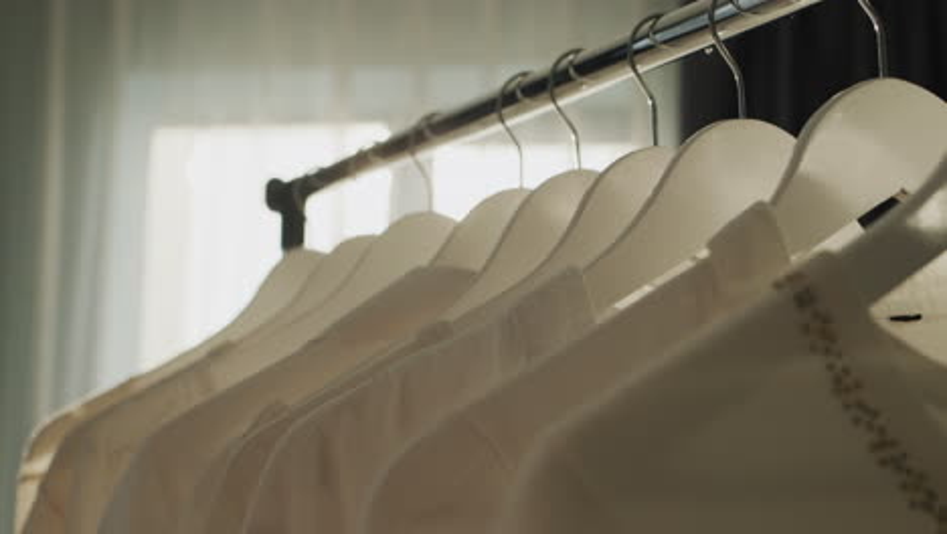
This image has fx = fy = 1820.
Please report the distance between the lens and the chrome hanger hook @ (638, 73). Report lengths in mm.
1234 millimetres
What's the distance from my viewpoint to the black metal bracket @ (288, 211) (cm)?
175.6 centimetres
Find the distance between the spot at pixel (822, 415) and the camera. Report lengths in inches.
32.7 inches
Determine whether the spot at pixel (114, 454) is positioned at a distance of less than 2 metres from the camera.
yep
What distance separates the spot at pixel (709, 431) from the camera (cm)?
83.0 centimetres
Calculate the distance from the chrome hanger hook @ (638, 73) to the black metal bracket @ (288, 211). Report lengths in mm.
603 millimetres
